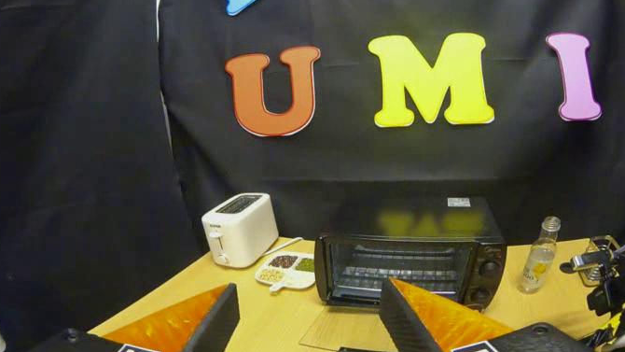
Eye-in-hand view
Question: Tell me how far into the scene the spot at pixel (x=360, y=205) sits, measured from the camera.
Answer: 0.575 m.

Question: Tell me how far into the scene the spot at pixel (x=67, y=54) sits, measured from the camera.
Answer: 0.512 m.

Question: Tell me how far into the scene the spot at pixel (x=409, y=234) sits, measured from the camera.
Answer: 0.439 m.

Question: Tell me how far into the scene the spot at pixel (x=56, y=170) sits, measured from the camera.
Answer: 0.537 m.

Question: Tell me how far into the scene the spot at pixel (x=295, y=287) sits, measured from the camera.
Answer: 0.572 m.

Question: Tell me how far into the scene the spot at pixel (x=354, y=120) sits, measured from the camera.
Answer: 0.746 m.

Question: Let me know the depth of the spot at pixel (x=560, y=203).
Answer: 0.616 m.

